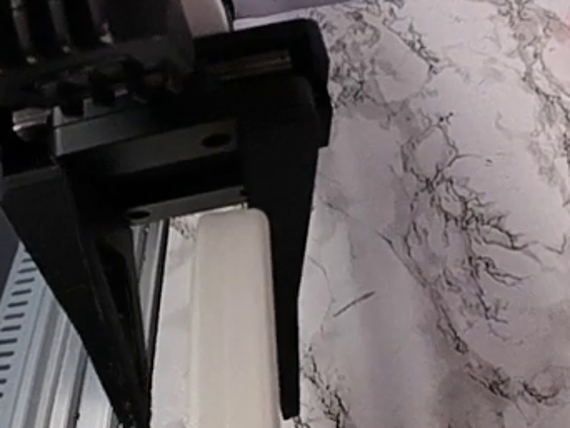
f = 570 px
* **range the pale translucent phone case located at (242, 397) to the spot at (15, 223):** 9.3 centimetres
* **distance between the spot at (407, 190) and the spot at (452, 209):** 3.6 centimetres
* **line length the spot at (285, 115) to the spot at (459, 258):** 23.5 centimetres
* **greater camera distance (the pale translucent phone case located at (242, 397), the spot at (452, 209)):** the spot at (452, 209)
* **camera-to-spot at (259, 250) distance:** 8.8 centimetres
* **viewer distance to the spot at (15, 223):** 13.6 centimetres
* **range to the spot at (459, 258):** 34.2 centimetres
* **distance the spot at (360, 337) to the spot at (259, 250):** 24.1 centimetres
